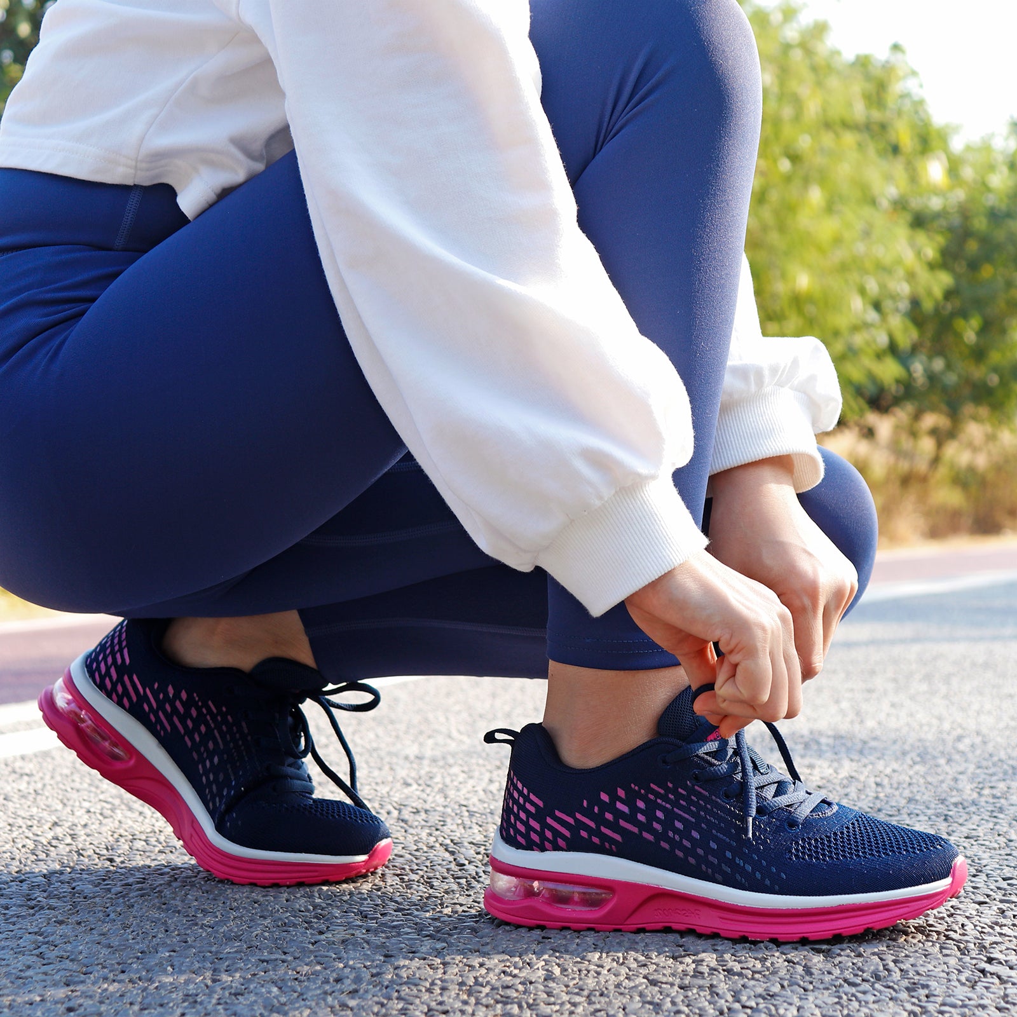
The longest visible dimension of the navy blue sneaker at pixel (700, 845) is 261 millimetres.
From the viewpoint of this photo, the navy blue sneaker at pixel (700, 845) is 1006 millimetres away.
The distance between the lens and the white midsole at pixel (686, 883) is 1003 millimetres.
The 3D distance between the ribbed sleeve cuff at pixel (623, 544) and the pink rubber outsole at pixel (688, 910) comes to 247 millimetres.
